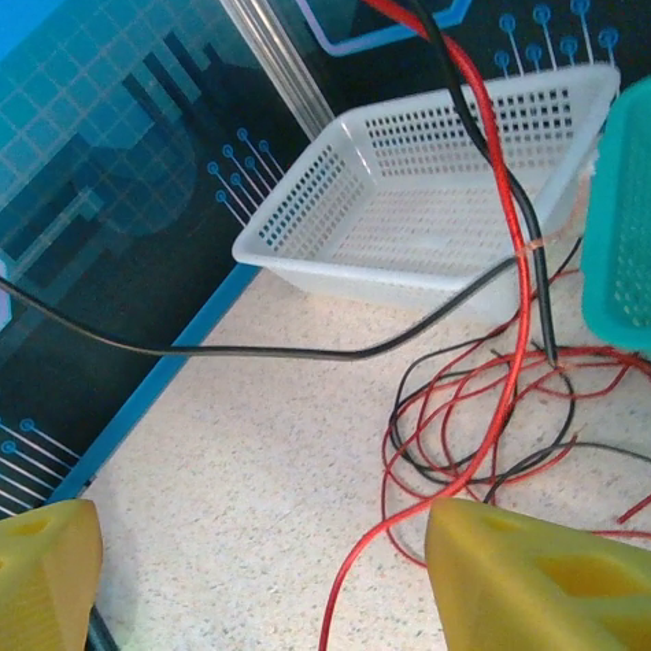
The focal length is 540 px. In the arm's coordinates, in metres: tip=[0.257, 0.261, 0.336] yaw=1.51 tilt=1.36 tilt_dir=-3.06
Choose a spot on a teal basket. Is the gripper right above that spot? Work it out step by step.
Teal basket: pixel (637, 236)
Where the gripper would land: below the picture
Gap right in the picture ≈ 0.165 m
Gap up in the picture ≈ 0.286 m
Picture right, in the arm's axes = (cos(yaw), sin(yaw)) = (cos(1.51), sin(1.51)) = (0.061, 0.998)
Picture up, in the arm's axes = (-sin(yaw), cos(yaw)) = (-0.998, 0.061)
Move = gap right × picture right + gap up × picture up = 0.165 × (0.061, 0.998) + 0.286 × (-0.998, 0.061) = (-0.275, 0.182) m
Goal = tip + move = (0.257, 0.261) + (-0.275, 0.182) = (-0.018, 0.443) m
Length of the move = √((-0.275)² + 0.182²) = 0.330 m
Lined up (within 0.02 m)? 0.330 ≥ 0.02, so no
